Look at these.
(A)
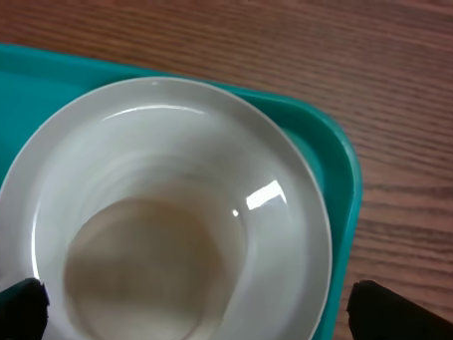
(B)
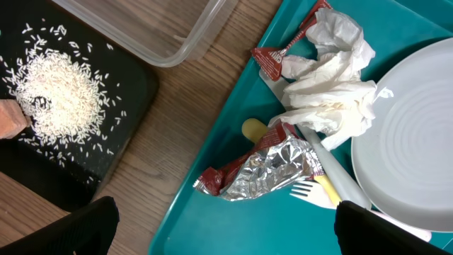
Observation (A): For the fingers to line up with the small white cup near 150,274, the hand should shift 2.7 cm to the left.
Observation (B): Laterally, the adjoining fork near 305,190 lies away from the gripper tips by 8.5 cm to the right.
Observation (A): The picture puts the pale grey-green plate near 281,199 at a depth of 17.8 cm.
